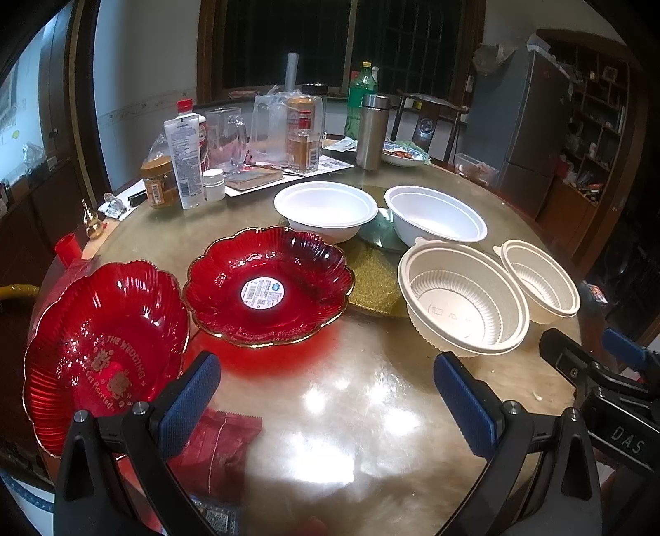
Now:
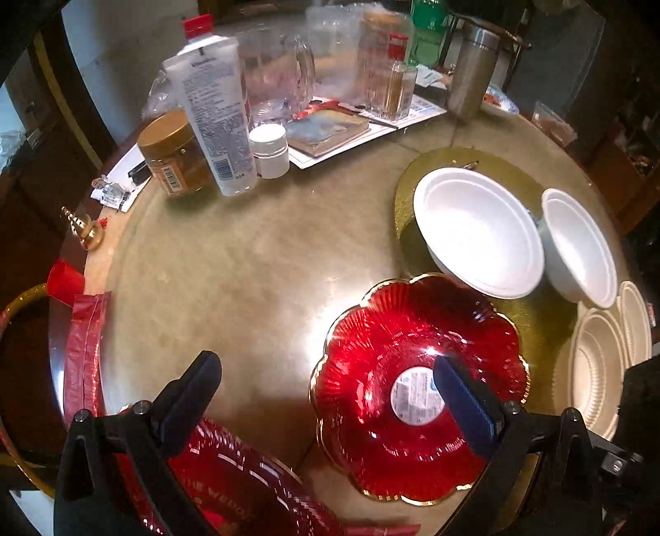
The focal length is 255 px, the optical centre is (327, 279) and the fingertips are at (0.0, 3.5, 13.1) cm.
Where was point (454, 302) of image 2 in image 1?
[294, 239]
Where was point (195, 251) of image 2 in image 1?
[158, 239]
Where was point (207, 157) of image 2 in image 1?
[177, 181]
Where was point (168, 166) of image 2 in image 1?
[155, 184]
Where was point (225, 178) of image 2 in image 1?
[185, 195]
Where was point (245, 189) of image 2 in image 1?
[196, 206]
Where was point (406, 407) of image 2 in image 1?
[251, 297]
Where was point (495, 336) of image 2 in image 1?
[326, 258]
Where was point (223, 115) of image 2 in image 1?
[188, 156]
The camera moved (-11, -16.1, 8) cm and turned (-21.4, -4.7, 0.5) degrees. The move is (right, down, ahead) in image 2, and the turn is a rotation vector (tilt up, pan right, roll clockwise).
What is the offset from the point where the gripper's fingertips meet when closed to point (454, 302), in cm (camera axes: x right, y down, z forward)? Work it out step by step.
Match in image 1: (294, 239)
Lens distortion: small
Corrected for the turn = (294, 239) rotated by (21.4, 4.7, -0.5) degrees = (311, 131)
Disparity in y = 131 - 302 = -171 px
Pixels from centre = 131 - 279 = -148 px
Depth = (focal length * move down - pixels from centre * move ahead) / disparity = (255 * (-16.1) - (-148) * 8) / (-171) = (-4105.5 - (-1184)) / (-171) = -2921.5 / (-171) = 17.1 cm
Right of the camera: about 9.4 cm
Down from the camera: about 1.8 cm
Offset = (right, down, depth) - fingertips = (9.4, 1.8, 17.1) - (0.0, 3.5, 13.1) = (9.4, -1.7, 4.0) cm
Would closing now pinch that exact spot? no
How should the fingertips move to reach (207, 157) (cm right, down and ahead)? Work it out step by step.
Match in image 1: (177, 181)
Lens distortion: too large to triangulate
Depth by eye: about 19.5 cm
Right of the camera: about -11.0 cm
Down from the camera: about -11.1 cm
Offset = (right, down, depth) - fingertips = (-11.0, -11.1, 19.5) - (0.0, 3.5, 13.1) = (-11.0, -14.6, 6.4) cm
Would closing now pinch that exact spot? no
